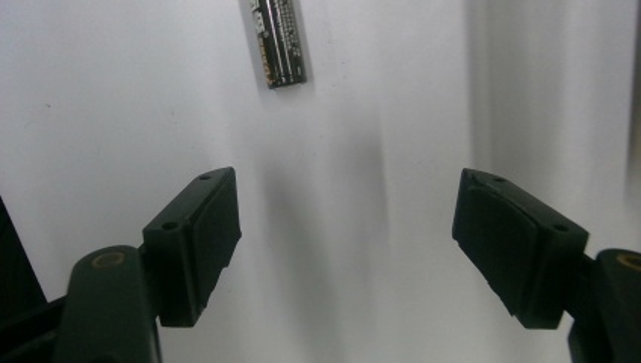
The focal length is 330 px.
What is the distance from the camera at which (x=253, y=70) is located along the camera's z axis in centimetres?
12.0

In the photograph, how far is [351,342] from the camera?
0.153 meters

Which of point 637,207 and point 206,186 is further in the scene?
point 637,207

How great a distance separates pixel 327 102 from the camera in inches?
4.92

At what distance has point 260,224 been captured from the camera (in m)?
0.135

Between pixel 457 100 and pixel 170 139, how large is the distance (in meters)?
0.112

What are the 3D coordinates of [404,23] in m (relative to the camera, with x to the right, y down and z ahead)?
(0.031, -0.058, 0.121)

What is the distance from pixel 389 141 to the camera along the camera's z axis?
0.131m

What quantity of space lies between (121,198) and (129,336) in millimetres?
96

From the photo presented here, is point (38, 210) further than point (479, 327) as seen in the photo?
No

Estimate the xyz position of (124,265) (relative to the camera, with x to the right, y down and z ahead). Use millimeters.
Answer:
(-37, 16, 62)

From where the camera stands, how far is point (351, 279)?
145 millimetres

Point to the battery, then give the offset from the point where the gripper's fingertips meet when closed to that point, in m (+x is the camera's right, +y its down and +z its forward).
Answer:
(280, 41), offset (-0.022, -0.052, -0.005)

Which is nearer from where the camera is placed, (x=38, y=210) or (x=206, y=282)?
(x=206, y=282)

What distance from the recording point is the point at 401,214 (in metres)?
0.139

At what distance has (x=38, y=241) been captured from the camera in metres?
0.130

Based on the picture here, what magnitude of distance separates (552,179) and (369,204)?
0.080 meters
